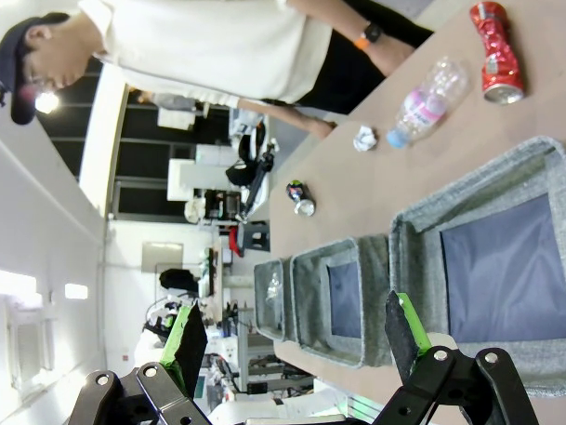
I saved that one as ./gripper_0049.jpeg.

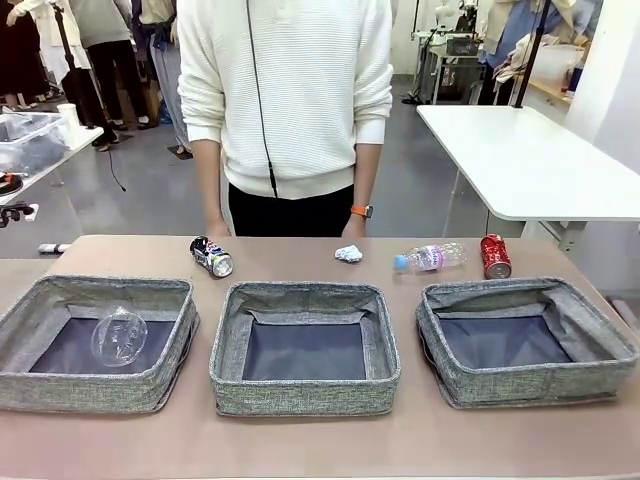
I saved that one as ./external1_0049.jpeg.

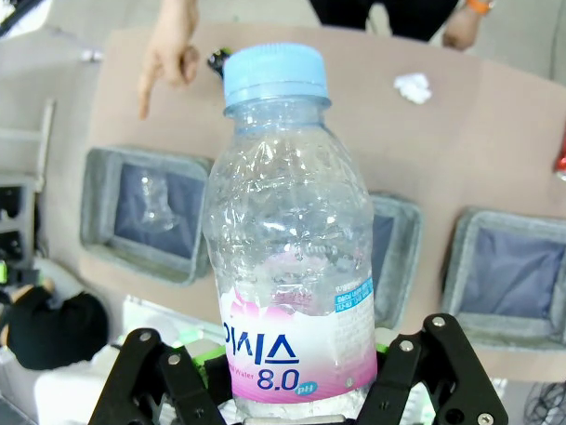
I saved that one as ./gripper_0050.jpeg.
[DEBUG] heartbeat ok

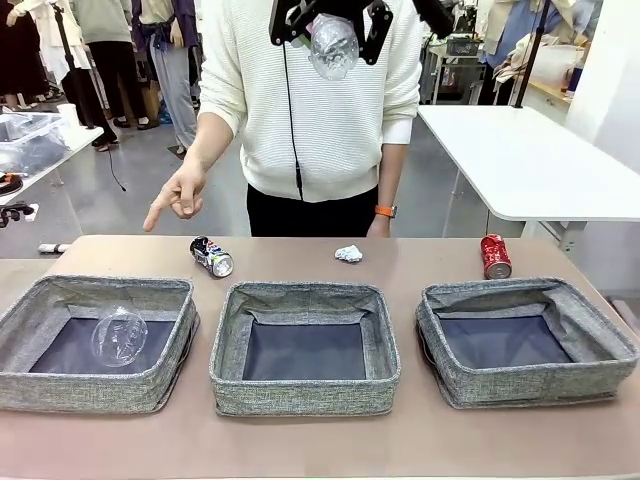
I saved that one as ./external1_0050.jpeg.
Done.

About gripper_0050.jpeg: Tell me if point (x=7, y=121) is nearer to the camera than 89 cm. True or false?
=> False.
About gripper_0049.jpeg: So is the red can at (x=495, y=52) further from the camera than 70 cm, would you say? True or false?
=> False.
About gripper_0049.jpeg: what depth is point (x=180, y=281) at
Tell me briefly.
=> About 539.9 cm from the camera.
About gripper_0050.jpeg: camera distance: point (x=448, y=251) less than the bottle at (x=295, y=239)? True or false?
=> False.
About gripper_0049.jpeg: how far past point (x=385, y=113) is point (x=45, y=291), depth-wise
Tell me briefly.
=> Depth difference is 202.6 cm.
